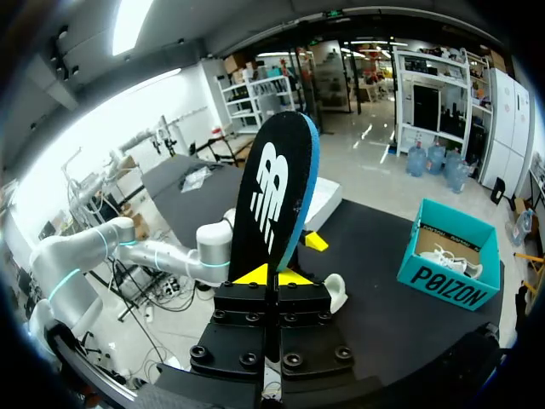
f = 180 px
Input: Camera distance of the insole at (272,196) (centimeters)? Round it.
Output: 12 centimeters
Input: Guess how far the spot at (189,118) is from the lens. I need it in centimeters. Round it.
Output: 417 centimeters
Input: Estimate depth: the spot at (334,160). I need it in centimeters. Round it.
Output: 273 centimeters
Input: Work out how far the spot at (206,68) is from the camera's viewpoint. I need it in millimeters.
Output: 3826 millimeters
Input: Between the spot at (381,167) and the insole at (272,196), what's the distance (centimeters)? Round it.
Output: 273 centimeters
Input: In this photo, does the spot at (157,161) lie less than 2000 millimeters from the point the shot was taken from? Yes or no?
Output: no
